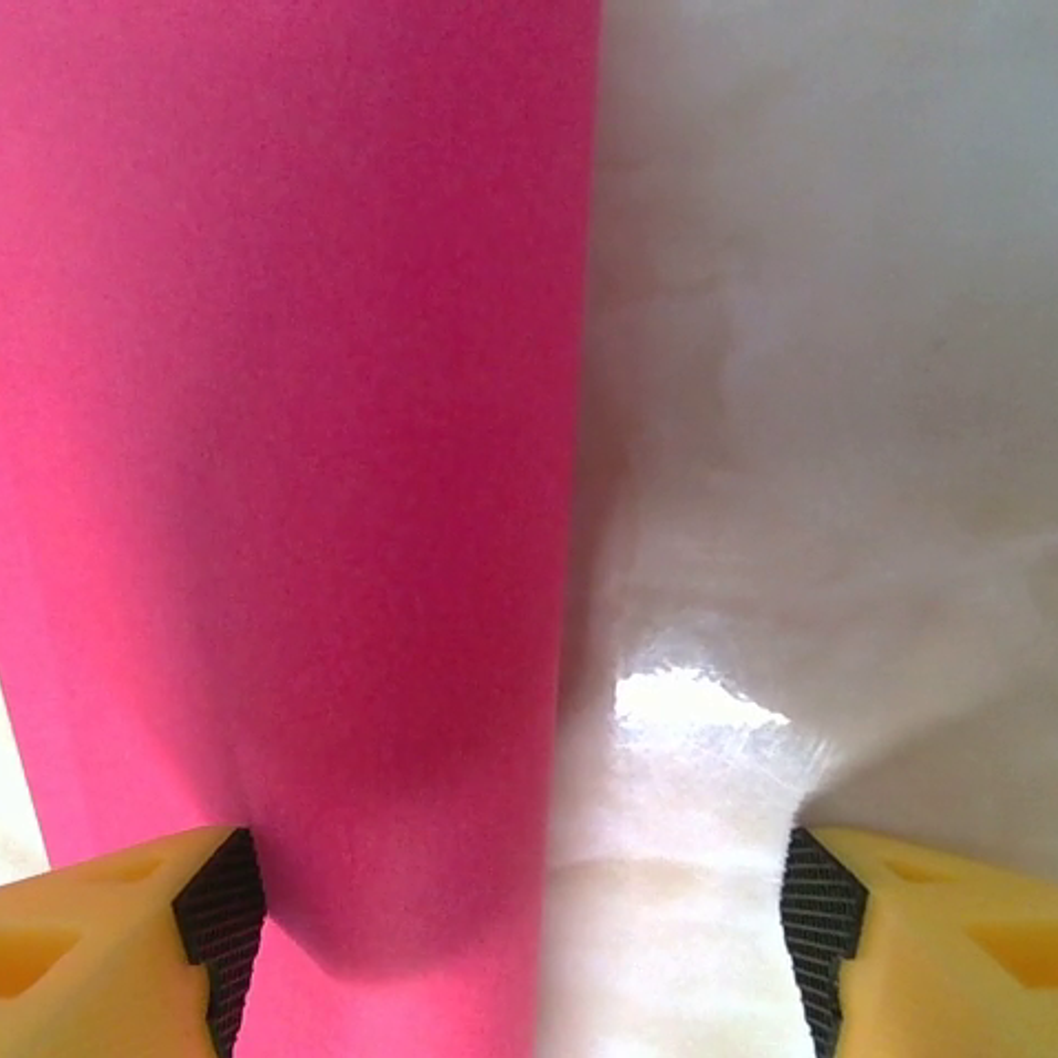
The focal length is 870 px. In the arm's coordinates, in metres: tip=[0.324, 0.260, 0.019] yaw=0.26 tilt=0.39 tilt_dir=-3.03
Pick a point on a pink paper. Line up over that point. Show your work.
Pink paper: at (237, 263)
Going straight down, the gripper lands at: (545, 830)
Gap right in the image ≈ -0.026 m
Gap up in the image ≈ 0.062 m
Image right, in the arm's axes = (cos(yaw), sin(yaw)) = (cos(0.26), sin(0.26)) = (0.966, 0.257)
Image up, in the arm's axes = (-sin(yaw), cos(yaw)) = (-0.257, 0.966)
Move = gap right × image right + gap up × image up = -0.026 × (0.966, 0.257) + 0.062 × (-0.257, 0.966) = (-0.041, 0.053) m
Goal = tip + move = (0.324, 0.260) + (-0.041, 0.053) = (0.283, 0.313) m
Length of the move = √((-0.041)² + 0.053²) = 0.067 m
Lined up already (within 0.02 m)? 0.067 ≥ 0.02, so no
